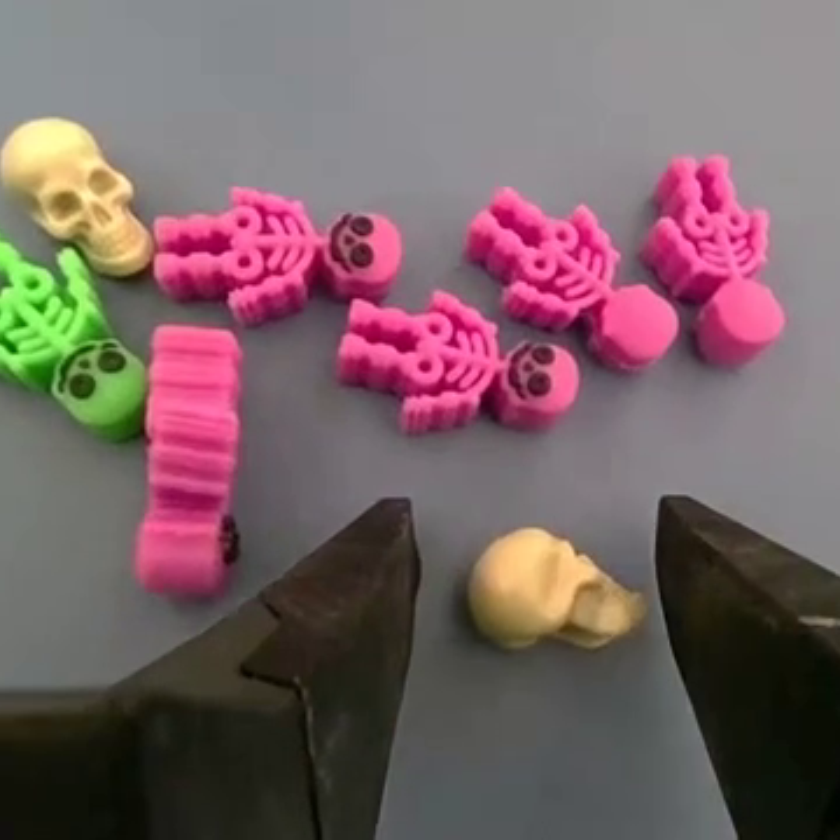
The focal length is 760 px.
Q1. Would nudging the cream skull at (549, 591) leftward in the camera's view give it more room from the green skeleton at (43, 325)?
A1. no

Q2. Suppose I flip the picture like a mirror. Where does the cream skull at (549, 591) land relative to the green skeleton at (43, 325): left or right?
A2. left

